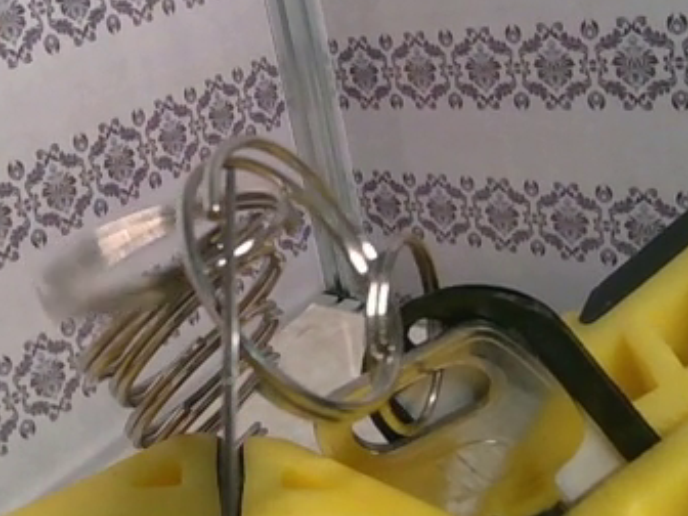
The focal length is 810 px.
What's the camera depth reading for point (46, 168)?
0.580 m
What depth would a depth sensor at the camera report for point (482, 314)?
0.081 m
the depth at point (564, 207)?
0.694 m
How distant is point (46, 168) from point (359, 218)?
0.344 m
